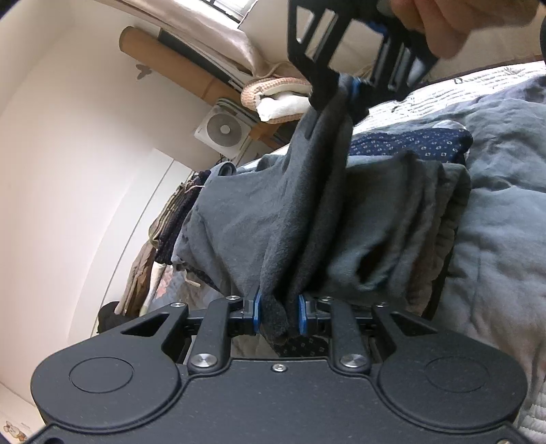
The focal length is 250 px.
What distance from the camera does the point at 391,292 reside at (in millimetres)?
110

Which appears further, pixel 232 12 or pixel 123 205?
pixel 123 205

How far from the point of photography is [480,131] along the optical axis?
7.21 inches

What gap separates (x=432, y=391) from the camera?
41mm

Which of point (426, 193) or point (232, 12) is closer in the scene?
point (426, 193)

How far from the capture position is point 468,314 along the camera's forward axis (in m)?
0.143

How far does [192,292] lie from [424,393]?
2.403 feet

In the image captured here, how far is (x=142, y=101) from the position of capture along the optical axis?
1.422 metres

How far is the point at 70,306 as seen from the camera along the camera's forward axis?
1.258 metres

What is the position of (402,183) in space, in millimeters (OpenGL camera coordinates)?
(66, 23, -125)

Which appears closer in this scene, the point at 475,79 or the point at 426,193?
the point at 426,193

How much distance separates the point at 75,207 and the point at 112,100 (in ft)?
2.494

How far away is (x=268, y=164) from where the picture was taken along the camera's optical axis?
0.396 metres

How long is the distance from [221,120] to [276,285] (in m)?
1.626

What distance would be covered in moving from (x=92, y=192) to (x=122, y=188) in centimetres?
22.6

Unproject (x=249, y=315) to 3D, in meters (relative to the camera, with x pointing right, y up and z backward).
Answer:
(-0.012, -0.037, -0.100)

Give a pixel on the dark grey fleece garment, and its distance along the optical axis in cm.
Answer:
[296,212], 13.4 cm

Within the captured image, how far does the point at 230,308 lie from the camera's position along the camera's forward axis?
0.099 m

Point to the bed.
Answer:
(504,239)
